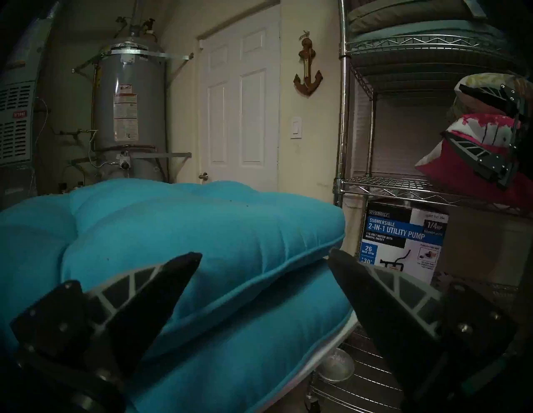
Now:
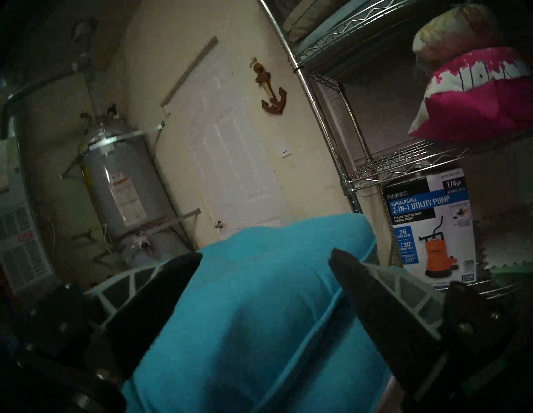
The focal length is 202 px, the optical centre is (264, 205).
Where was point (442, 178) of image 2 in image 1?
[426, 216]
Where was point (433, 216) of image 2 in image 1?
[402, 246]
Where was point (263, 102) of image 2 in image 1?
[297, 77]
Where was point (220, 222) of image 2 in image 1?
[205, 175]
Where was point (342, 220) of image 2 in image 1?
[322, 206]
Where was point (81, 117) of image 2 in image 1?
[117, 21]
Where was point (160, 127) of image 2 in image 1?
[187, 58]
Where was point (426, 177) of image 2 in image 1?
[412, 208]
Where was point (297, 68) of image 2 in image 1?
[344, 56]
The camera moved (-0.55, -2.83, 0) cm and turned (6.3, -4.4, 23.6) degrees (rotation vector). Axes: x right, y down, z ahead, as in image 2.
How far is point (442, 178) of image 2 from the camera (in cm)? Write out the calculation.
Match in image 1: (426, 216)
Lens distortion: too large to triangulate
Depth ≈ 41.8 cm
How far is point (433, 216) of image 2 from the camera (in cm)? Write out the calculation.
Match in image 1: (402, 246)
Lens distortion: too large to triangulate
Depth ≈ 45.4 cm
